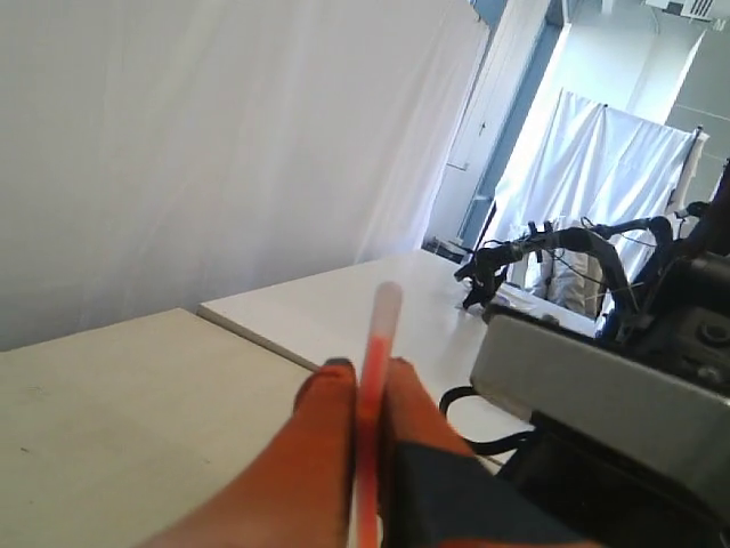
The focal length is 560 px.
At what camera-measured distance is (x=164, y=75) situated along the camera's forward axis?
923mm

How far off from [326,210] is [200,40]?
2.288 feet

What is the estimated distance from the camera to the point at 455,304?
1.744 meters

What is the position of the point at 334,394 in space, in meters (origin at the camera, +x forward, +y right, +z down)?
(0.097, -0.005, 0.025)

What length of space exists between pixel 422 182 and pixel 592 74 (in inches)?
147.57

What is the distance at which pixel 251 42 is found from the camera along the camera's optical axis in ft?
3.559

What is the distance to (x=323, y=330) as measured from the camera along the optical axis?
1.145 meters

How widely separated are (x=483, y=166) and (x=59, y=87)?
4.434 m

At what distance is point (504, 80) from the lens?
4.906 metres

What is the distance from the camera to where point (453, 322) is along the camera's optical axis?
1.526 meters

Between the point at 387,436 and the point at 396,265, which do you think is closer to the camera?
the point at 387,436

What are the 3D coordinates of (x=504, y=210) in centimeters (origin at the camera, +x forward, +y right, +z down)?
(361.5, 90.9, -24.5)

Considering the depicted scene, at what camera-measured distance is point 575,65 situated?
208.79 inches

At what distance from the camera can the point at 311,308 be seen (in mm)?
1260

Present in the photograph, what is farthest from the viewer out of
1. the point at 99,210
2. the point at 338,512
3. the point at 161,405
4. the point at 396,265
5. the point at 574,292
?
the point at 574,292

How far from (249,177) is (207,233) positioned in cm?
15.7

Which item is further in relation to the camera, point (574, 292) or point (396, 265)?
point (574, 292)

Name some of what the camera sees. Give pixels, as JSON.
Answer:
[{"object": "stick", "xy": [374, 344]}]
